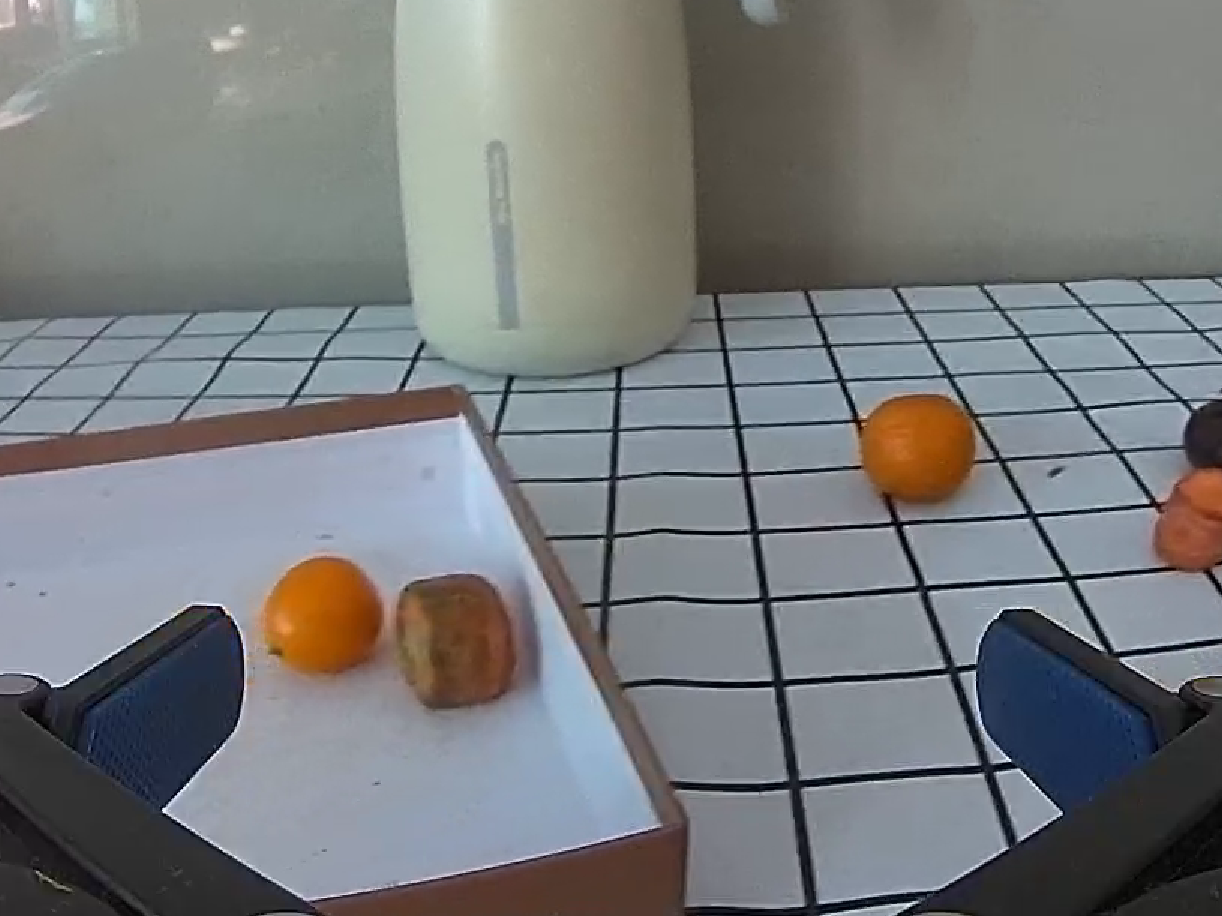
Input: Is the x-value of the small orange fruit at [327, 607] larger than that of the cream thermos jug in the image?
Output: no
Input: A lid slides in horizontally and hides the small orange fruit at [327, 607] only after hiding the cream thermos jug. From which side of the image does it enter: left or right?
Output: right
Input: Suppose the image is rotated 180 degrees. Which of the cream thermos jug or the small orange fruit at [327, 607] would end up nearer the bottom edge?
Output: the cream thermos jug
